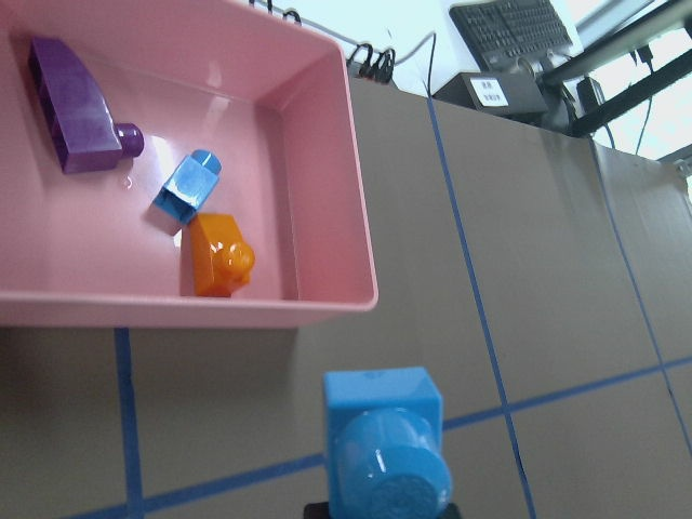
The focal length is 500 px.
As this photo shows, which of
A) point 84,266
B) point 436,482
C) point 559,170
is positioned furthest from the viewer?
point 559,170

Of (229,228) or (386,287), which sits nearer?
(229,228)

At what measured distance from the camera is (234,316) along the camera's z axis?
0.35m

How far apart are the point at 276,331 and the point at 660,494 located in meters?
0.61

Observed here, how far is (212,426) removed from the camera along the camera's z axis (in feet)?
1.24

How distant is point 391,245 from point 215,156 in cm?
21.5

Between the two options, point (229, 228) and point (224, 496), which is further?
point (229, 228)

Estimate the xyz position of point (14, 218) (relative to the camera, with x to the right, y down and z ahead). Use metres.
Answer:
(-0.229, -0.030, 0.346)

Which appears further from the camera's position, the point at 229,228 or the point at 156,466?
the point at 229,228

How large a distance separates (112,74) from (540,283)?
560 millimetres

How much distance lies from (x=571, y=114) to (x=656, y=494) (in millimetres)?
665

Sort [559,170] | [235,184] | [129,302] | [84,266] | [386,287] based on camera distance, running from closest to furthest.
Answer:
1. [129,302]
2. [84,266]
3. [235,184]
4. [386,287]
5. [559,170]

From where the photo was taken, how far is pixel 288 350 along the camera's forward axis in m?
0.43

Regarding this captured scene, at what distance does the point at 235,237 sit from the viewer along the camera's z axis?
40.1 cm

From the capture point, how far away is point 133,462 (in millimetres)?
342

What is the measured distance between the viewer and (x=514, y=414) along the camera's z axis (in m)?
0.57

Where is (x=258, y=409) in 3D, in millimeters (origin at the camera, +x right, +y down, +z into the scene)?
(-70, 118, 404)

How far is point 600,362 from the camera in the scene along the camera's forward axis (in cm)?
70.6

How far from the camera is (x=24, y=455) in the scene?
1.015ft

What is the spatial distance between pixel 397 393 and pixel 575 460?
555 millimetres

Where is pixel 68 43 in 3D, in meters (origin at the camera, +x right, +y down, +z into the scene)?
(-0.221, -0.174, 0.398)

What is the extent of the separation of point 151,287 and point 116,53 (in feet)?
0.65

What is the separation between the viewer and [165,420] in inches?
14.25
